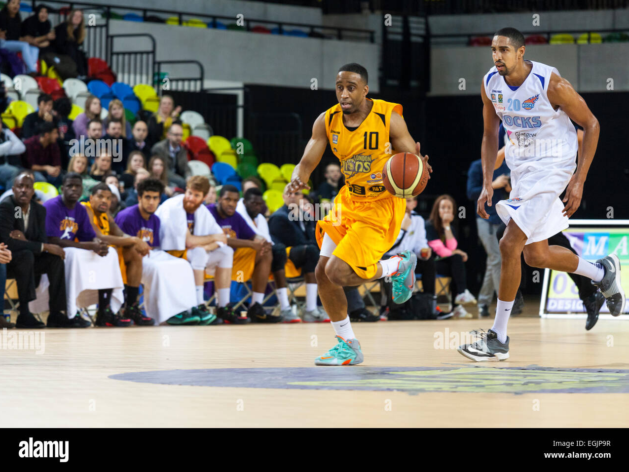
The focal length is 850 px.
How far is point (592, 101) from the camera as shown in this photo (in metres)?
16.6

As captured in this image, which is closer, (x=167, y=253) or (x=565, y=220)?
(x=565, y=220)

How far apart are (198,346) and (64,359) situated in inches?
49.6

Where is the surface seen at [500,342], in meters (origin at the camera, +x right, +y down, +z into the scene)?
(1.12, 0.64, 5.13)

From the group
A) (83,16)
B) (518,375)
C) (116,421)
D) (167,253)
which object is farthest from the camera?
(83,16)

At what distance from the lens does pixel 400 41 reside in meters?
17.8

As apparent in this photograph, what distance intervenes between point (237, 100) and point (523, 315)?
26.5 feet

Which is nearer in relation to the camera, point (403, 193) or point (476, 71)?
point (403, 193)

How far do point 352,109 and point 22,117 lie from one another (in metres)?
8.10

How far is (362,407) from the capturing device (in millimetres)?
3189

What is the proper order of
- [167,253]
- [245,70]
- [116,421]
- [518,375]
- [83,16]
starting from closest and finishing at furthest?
[116,421] → [518,375] → [167,253] → [83,16] → [245,70]

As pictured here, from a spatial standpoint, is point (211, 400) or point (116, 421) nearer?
point (116, 421)

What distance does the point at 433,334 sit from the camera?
299 inches

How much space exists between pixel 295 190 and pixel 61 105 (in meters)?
7.79

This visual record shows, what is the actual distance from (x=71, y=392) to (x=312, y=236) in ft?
22.4

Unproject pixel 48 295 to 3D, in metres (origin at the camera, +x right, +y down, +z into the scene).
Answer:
(-2.62, 0.59, 8.42)

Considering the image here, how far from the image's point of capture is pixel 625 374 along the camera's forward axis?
14.1 feet

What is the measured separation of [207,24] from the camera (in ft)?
57.3

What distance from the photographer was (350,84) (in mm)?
4945

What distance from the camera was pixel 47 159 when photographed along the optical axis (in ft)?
34.9

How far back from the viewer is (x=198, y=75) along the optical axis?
16.9 metres

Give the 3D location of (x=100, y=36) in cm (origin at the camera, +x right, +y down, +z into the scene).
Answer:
(-380, -355, 1520)

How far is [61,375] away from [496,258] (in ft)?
22.5
